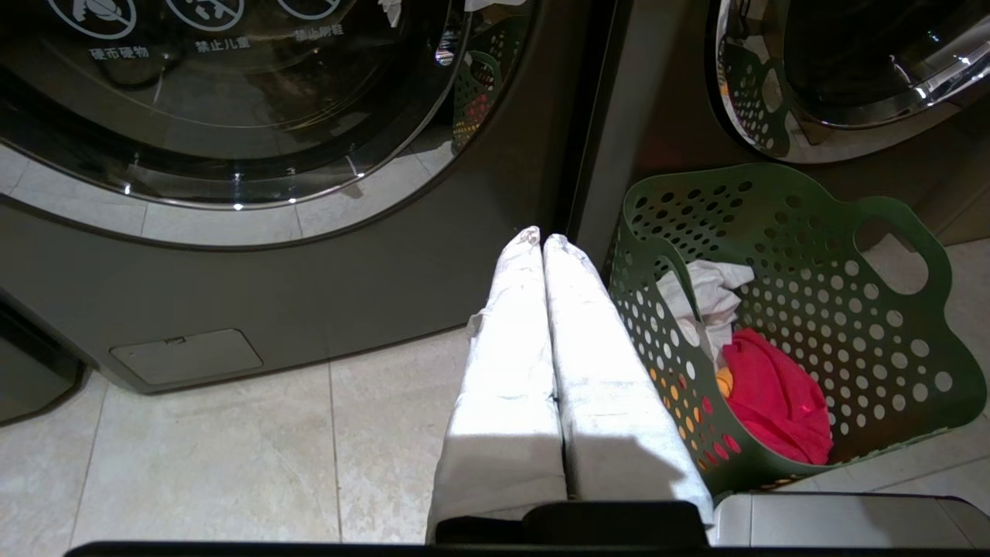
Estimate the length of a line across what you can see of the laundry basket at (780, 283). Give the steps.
Actual size ≈ 39.5 cm
Edge pixels: (744, 165), (837, 465)
Size in the image = √((837 − 744)² + (465 − 165)²) = 314 px
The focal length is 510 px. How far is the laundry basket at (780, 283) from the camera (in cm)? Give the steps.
Depth = focal length × actual size / size in the image = 510 × 39.5 / 314 = 64.2 cm
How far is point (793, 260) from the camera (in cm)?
67.7
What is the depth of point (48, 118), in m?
0.43
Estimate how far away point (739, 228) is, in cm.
72.6
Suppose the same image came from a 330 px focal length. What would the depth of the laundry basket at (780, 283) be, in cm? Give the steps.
Depth = focal length × actual size / size in the image = 330 × 39.5 / 314 = 41.5 cm
